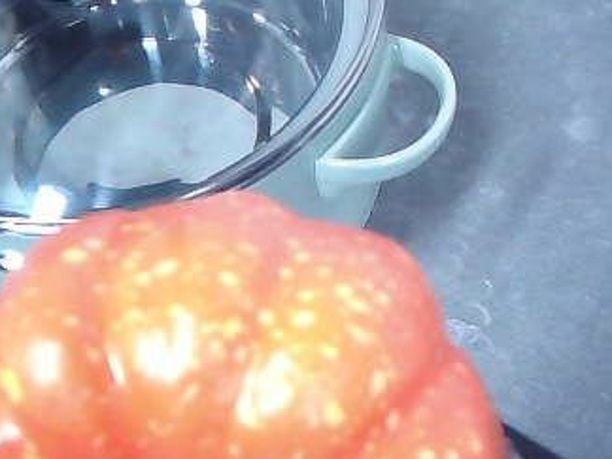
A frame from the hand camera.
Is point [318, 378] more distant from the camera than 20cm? no
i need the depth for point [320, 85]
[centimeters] Seen from the camera, point [320, 85] lies at a depth of 34.1cm.
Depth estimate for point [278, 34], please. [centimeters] From the viewpoint of this photo, point [278, 34] is 45.3cm away.
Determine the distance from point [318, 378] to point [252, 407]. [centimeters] The actual distance between point [318, 378] and point [252, 407] is close to 0.8cm.
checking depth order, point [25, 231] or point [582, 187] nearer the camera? Checking point [25, 231] against point [582, 187], the one with less depth is point [25, 231].
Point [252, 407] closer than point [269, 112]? yes
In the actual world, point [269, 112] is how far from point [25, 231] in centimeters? The direct distance between point [269, 112] and point [25, 231] works out to 19.1cm.
